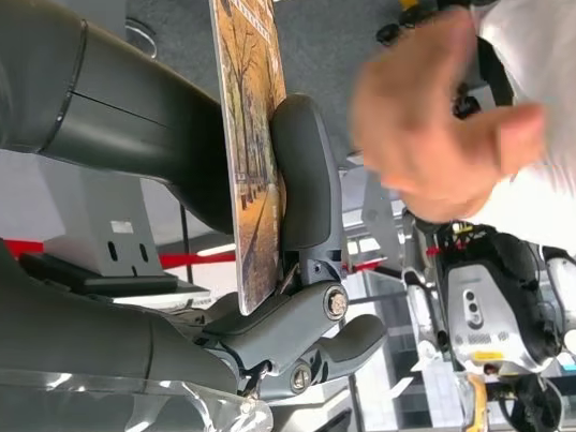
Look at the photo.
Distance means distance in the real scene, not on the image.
measured distance the point at x=565, y=286 to the point at x=525, y=253 - 20 centimeters.
the point at x=384, y=202 / the point at x=506, y=283 distance - 218 centimeters.
depth reading for the point at x=384, y=202 - 377 centimeters.
